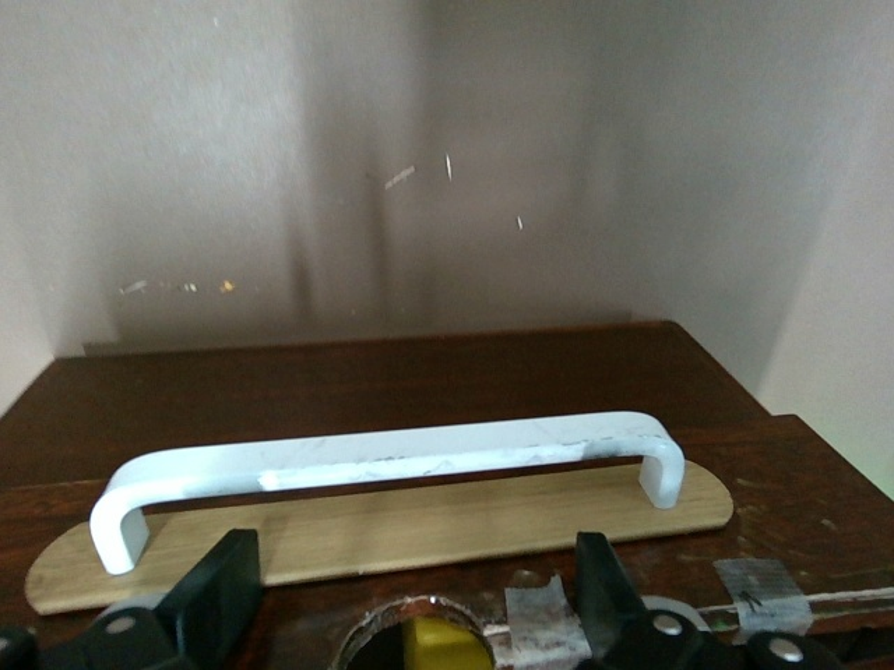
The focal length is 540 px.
<question>you're the gripper. is the white handle @ x=187, y=473 less than 40 millimetres from your fingertips?</question>
<answer>no</answer>
<question>Say how far the tool tip is from the yellow block @ x=436, y=642. Say it as you would aloud.</question>
<answer>twenty-eight millimetres</answer>
